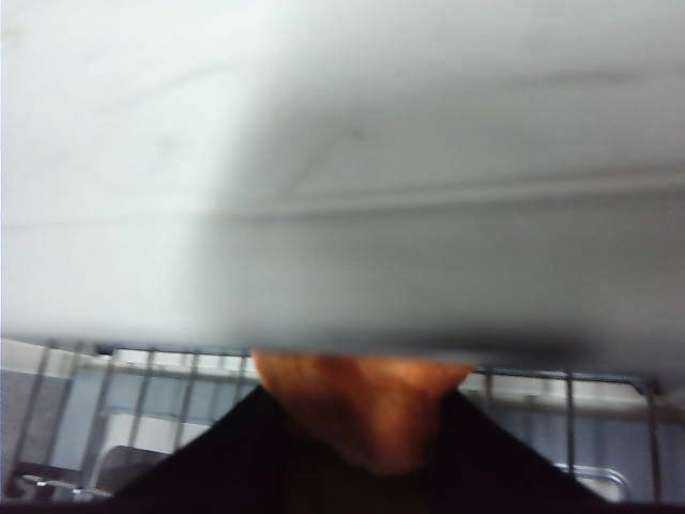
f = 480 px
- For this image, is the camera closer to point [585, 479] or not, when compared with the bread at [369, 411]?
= Nope
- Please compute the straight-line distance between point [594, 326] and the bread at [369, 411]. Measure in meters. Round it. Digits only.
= 0.03
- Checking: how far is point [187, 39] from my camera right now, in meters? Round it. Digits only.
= 0.06
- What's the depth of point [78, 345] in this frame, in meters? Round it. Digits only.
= 0.26
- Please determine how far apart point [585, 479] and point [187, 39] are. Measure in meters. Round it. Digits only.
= 0.19
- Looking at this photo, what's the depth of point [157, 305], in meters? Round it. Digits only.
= 0.07
